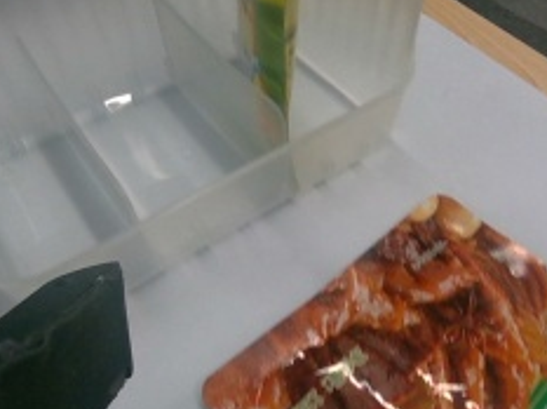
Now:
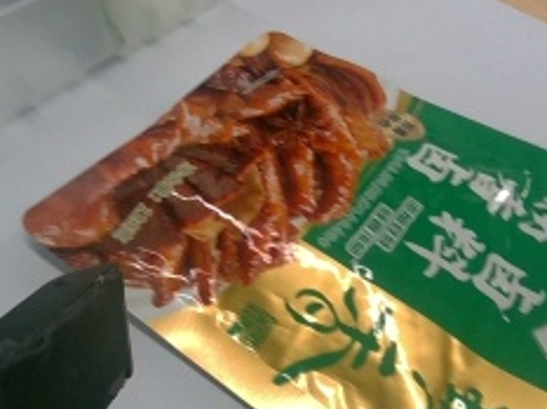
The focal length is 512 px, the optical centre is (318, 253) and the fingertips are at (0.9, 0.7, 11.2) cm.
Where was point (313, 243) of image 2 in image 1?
out of view
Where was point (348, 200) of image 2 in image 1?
out of view
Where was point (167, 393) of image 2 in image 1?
out of view
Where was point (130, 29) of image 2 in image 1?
[306, 176]
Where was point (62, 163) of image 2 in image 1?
[233, 317]
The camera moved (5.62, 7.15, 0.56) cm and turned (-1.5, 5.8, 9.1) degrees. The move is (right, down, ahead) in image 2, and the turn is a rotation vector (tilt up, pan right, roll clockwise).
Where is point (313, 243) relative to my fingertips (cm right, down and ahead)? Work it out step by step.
In image 1: out of view, so can't triangulate
Estimated depth ≈ 19.4 cm
Right of the camera = (x - centre x) * depth / focal length = (313 - 318) * 19.4 / 512 = -0.2 cm
Down from the camera = (y - centre y) * depth / focal length = (243 - 253) * 19.4 / 512 = -0.4 cm
Offset = (right, down, depth) - fingertips = (-0.2, -0.4, 19.4) - (0.9, 0.7, 11.2) = (-1.1, -1.1, 8.2) cm
Between the fingers? no
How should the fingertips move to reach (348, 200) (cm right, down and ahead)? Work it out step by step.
In image 1: out of view, so can't triangulate
Estimated depth ≈ 20.4 cm
Right of the camera = (x - centre x) * depth / focal length = (348 - 318) * 20.4 / 512 = 1.2 cm
Down from the camera = (y - centre y) * depth / focal length = (200 - 253) * 20.4 / 512 = -2.1 cm
Offset = (right, down, depth) - fingertips = (1.2, -2.1, 20.4) - (0.9, 0.7, 11.2) = (0.3, -2.8, 9.2) cm
Between the fingers? no
